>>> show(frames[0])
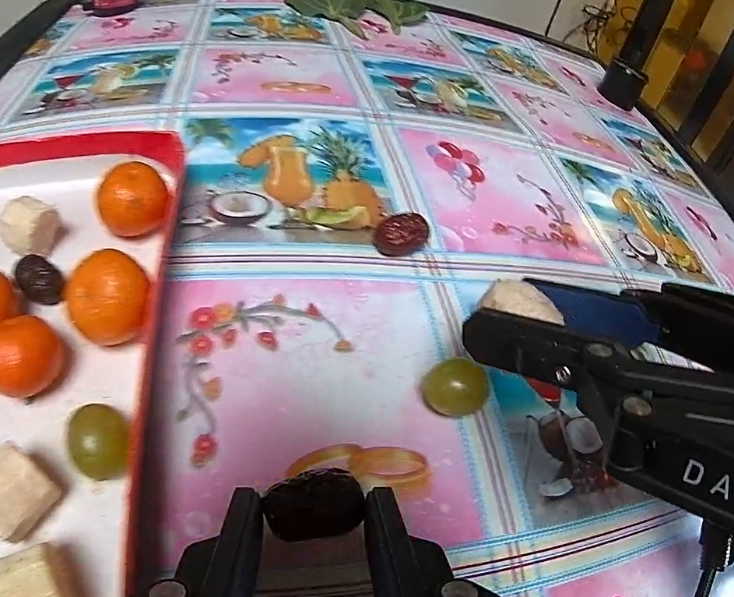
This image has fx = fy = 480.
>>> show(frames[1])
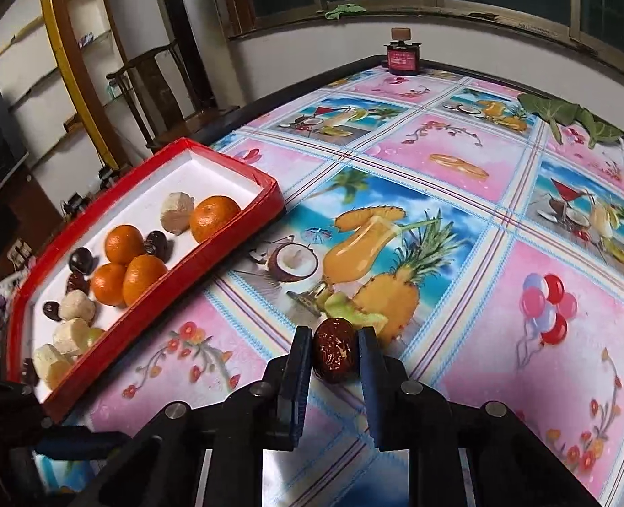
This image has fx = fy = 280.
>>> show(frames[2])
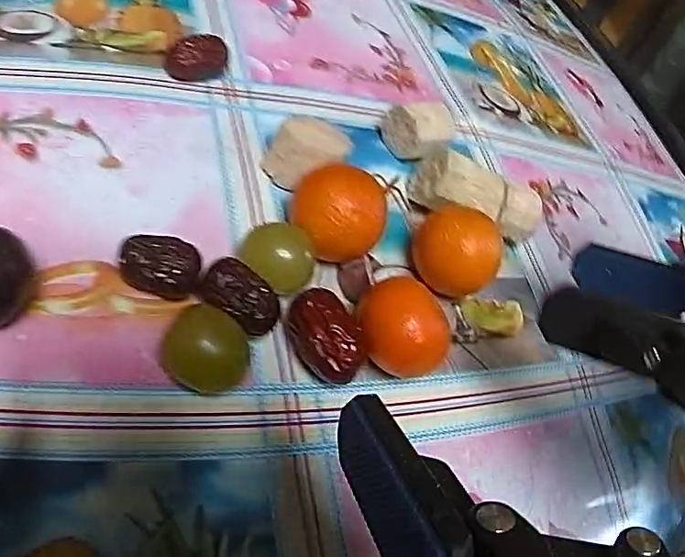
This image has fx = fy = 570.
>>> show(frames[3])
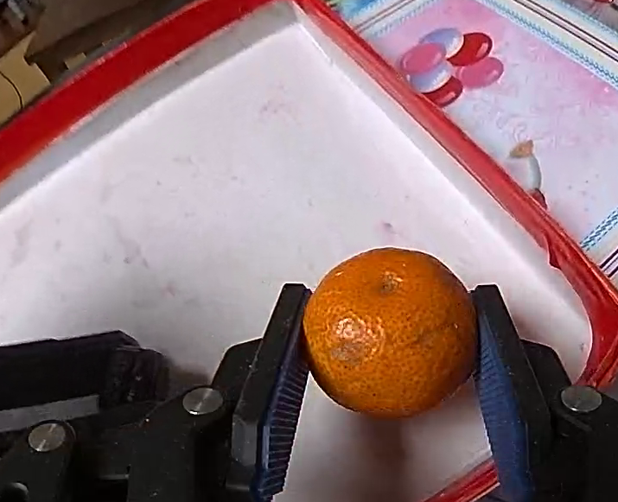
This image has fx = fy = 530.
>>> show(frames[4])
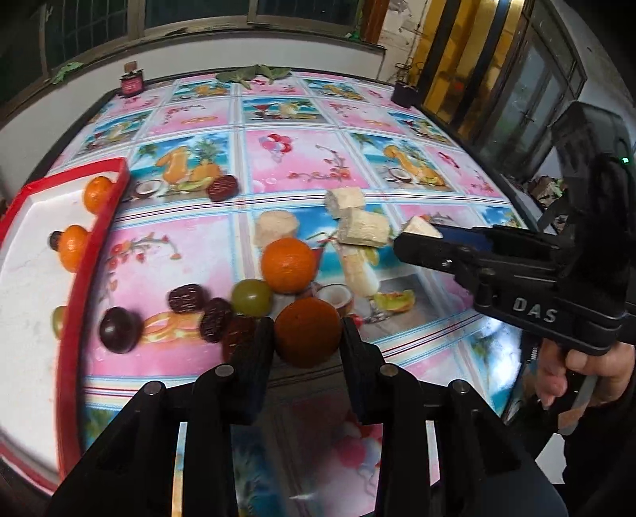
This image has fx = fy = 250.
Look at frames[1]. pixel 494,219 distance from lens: 160 mm
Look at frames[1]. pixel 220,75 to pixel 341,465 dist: 2003 mm
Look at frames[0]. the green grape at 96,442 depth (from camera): 128 mm
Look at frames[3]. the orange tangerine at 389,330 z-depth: 100 mm
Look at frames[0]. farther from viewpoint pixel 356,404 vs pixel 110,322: pixel 356,404
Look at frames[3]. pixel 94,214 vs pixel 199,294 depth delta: 35 mm
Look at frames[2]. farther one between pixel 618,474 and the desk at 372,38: the desk at 372,38
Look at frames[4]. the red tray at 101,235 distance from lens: 145 mm
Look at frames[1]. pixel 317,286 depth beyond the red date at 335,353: 47 mm
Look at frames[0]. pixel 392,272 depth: 237 mm
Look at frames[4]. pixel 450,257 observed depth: 118 mm
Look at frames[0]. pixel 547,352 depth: 132 mm
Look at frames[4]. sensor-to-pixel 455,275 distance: 116 mm
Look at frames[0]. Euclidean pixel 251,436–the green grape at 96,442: 57 mm
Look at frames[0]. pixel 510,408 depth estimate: 200 mm
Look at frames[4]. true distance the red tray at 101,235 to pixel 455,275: 248 mm
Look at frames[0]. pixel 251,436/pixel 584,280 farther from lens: pixel 584,280
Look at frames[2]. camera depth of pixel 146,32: 244 mm
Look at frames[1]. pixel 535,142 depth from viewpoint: 216 mm
